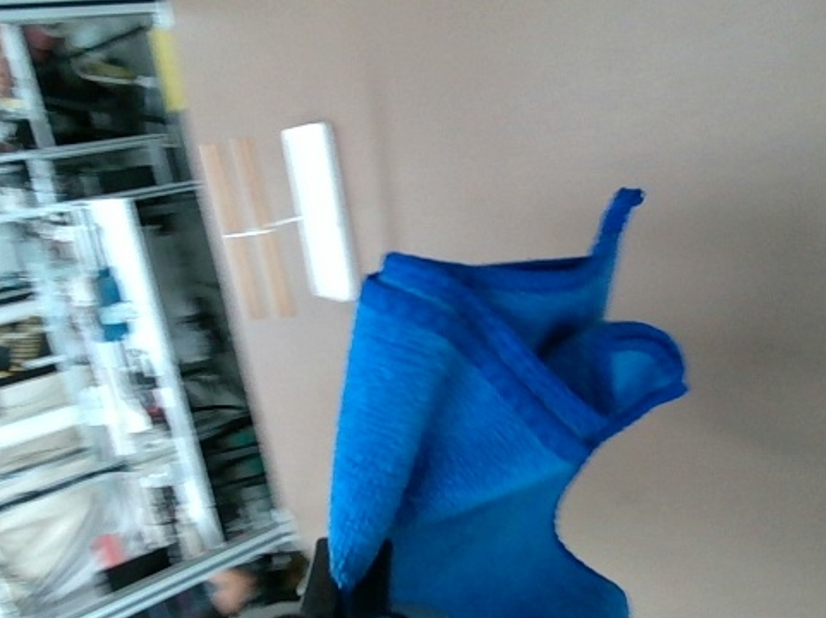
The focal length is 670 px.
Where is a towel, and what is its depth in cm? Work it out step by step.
Position in the image: (478, 467)
Edges: (346, 374), (619, 432)
Size in pixels = sqrt((619 - 346)**2 + (432 - 374)**2) = 279 px
Real size ~ 6.3 cm
Distance = focal length * real size / size in pixels = 670 * 6.3 / 279 = 15.1 cm
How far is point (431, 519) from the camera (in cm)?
14.8
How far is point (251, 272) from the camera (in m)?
1.194
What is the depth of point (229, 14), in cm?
102.2
